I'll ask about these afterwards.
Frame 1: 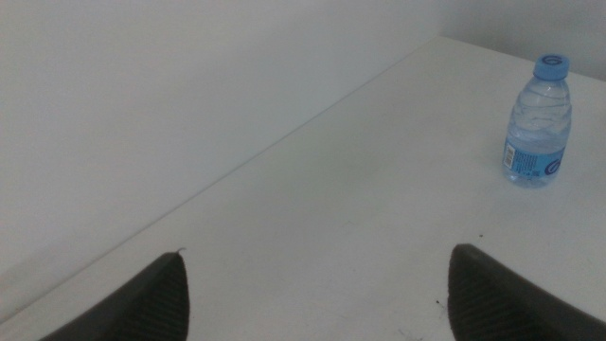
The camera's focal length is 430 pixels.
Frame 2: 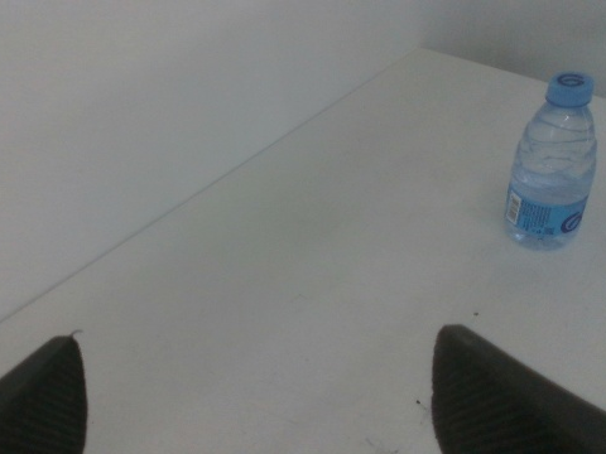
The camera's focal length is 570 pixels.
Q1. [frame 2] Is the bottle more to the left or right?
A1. right

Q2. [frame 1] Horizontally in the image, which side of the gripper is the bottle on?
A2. right

